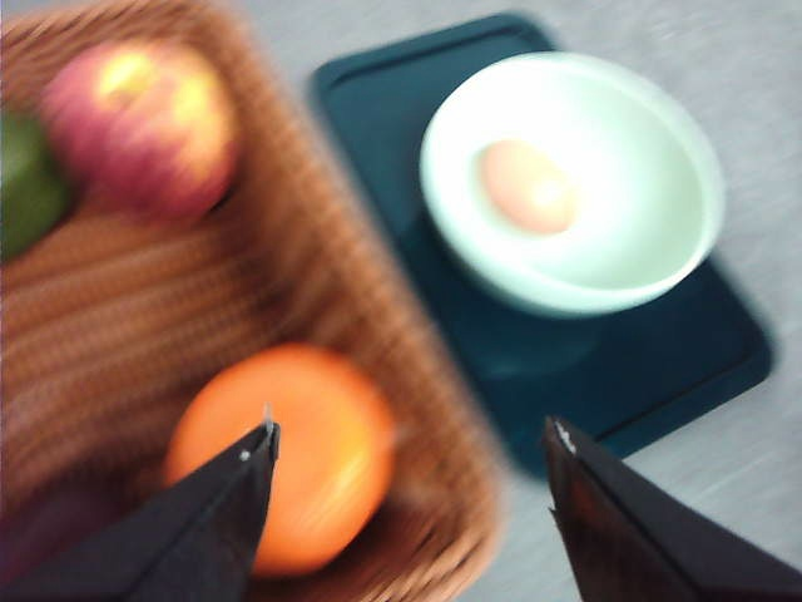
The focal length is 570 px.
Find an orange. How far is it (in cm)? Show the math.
Pixel: (332, 475)
Opposite edges: (216, 376), (361, 529)
Apparent size = sqrt((361 - 216)^2 + (529 - 376)^2) = 211 px
Real size: about 7.5 cm
Depth = focal length * real size / apparent size = 570 * 7.5 / 211 = 20.3 cm
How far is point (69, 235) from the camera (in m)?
0.273
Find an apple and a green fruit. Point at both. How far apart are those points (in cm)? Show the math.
Apple: at (140, 118), depth: about 22.4 cm
Green fruit: at (34, 201), depth: about 24.4 cm
Gap across the image: about 6.2 cm
Depth gap = 24.4 - 22.4 = 2.0 cm
Distance = sqrt(gap across the image^2 + depth gap^2) = sqrt(6.2^2 + 2.0^2) = 6.5 cm
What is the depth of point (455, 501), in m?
0.205
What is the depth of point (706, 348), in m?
0.308
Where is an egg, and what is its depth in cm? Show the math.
Pixel: (524, 184)
Opposite edges: (487, 148), (567, 228)
Apparent size = sqrt((567 - 487)^2 + (228 - 148)^2) = 113 px
Real size: about 6.3 cm
Depth = focal length * real size / apparent size = 570 * 6.3 / 113 = 31.8 cm
